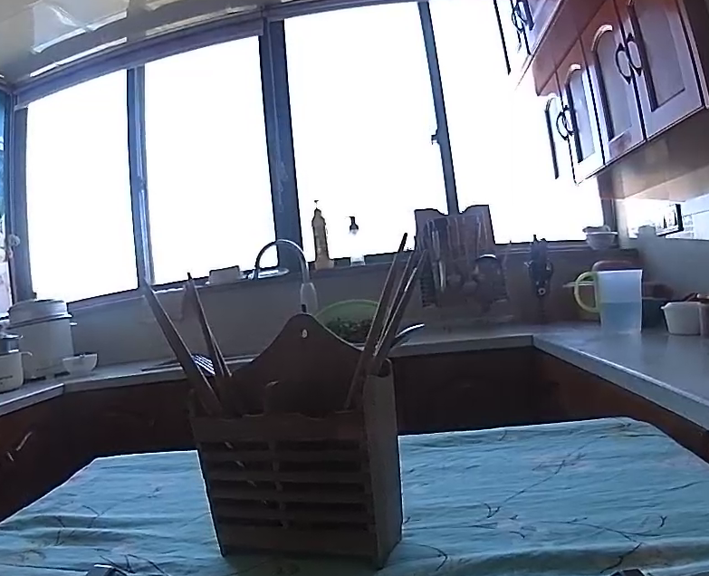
1 m: is the surface at (x=337, y=214) farther than that from the camera?
A. No
B. Yes
=> B. Yes
Report the depth value at the surface at (x=42, y=456).
A. 1.39 m
B. 2.41 m
=> A. 1.39 m
Compare the depth of the surface at (x=522, y=151) and the surface at (x=71, y=358). Which is farther?
A. the surface at (x=522, y=151)
B. the surface at (x=71, y=358)
=> A. the surface at (x=522, y=151)
the depth at the surface at (x=108, y=168)?
A. 2.37 m
B. 5.47 m
C. 8.30 m
D. 3.60 m
=> A. 2.37 m
How far off is the surface at (x=55, y=470) from whoever took this picture?
A. 1.46 m
B. 0.90 m
=> A. 1.46 m
I want to know how far the surface at (x=463, y=411) is from the camera.
A. 1.44 m
B. 2.11 m
=> A. 1.44 m
Can you estimate how far the surface at (x=337, y=214) is from the surface at (x=108, y=168)?
A. 2.36 m
B. 5.14 m
C. 1.09 m
=> C. 1.09 m
From the surface at (x=55, y=470), how far is the surface at (x=463, y=411)?
A. 1.22 m
B. 2.51 m
=> A. 1.22 m
